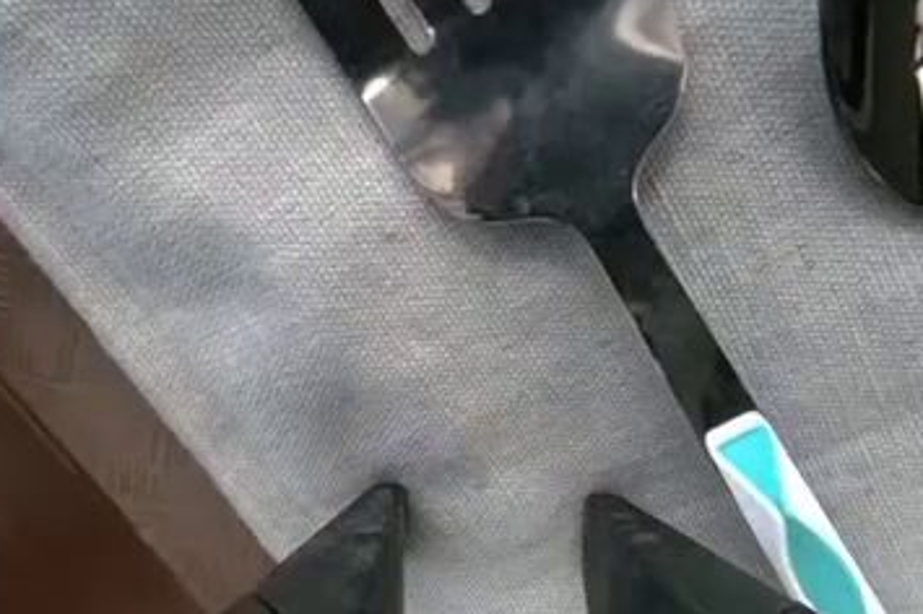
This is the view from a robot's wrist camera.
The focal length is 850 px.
[request] What is the fork near (542,92)'s position relative to the fingertips, in the tool frame?
a) right 0.001 m, then up 0.054 m, then back 0.009 m
b) right 0.001 m, then down 0.054 m, then back 0.009 m
[reply] a)
